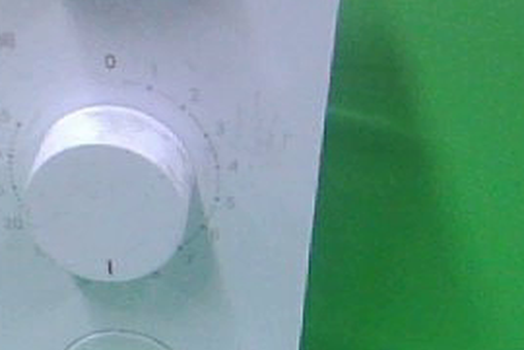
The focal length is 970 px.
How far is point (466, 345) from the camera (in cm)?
34.2
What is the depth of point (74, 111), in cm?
21.1
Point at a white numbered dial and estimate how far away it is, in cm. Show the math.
Pixel: (113, 177)
Edge pixels: (88, 279), (127, 110)
Size in pixels = sqrt((127 - 88)^2 + (279 - 110)^2) = 173 px
True size: about 3.8 cm
Depth = focal length * true size / size in pixels = 970 * 3.8 / 173 = 21.3 cm
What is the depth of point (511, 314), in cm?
35.7
